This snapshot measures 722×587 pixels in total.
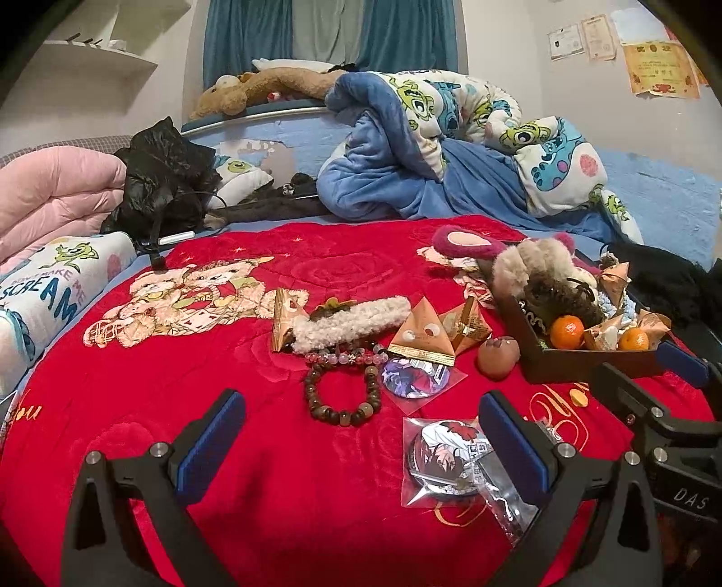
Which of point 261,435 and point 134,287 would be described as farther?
point 134,287

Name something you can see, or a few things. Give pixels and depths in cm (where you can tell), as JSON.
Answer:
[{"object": "pink bead bracelet", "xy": [346, 358]}, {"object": "brown egg-shaped toy", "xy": [497, 357], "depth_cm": 20.2}, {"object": "white fuzzy hair clip", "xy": [351, 323], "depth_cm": 24.3}, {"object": "cartoon pillow", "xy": [50, 289]}, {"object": "blue cartoon duvet", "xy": [451, 149], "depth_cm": 81.1}, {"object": "red blanket", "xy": [289, 470], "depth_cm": 14.2}]

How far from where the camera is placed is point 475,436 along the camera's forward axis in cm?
15.5

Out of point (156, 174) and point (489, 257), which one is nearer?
point (489, 257)

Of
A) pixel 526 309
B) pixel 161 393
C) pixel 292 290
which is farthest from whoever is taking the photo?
pixel 292 290

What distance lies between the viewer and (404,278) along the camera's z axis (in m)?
0.40

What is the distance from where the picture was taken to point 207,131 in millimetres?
998

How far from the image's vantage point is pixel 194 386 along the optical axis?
0.651 ft

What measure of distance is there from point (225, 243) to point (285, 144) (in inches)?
31.91

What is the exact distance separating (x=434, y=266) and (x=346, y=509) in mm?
385

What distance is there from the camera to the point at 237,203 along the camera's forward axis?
3.363 feet

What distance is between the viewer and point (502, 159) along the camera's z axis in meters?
0.80

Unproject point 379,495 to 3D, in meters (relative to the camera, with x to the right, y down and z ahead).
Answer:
(0.010, 0.104, 0.129)

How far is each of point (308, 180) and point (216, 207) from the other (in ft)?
1.39

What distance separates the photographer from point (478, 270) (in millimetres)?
409

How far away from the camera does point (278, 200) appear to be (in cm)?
93.2

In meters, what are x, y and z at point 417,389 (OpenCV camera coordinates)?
(0.042, 0.061, 0.200)

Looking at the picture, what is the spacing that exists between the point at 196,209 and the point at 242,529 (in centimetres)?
96.2
